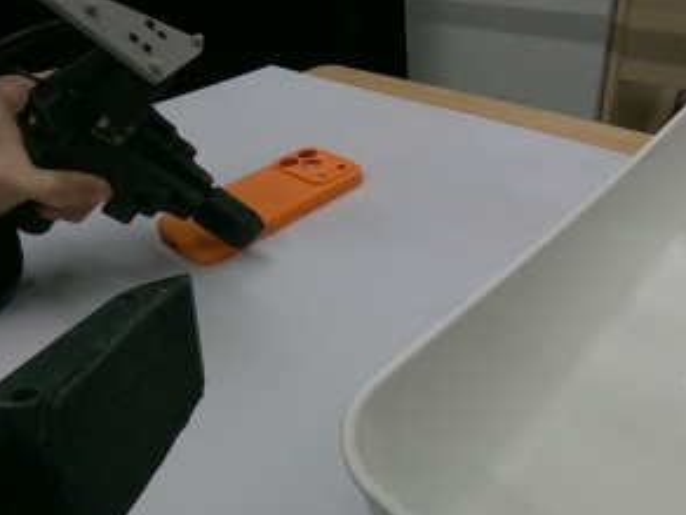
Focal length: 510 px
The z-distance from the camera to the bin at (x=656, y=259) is 10.5 in.
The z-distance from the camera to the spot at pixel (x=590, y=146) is 16.2 in.
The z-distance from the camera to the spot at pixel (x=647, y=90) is 58.8 in.
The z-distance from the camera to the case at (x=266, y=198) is 15.3 in.
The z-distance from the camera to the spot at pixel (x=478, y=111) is 21.7 in.
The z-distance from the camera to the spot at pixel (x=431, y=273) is 12.0 in.
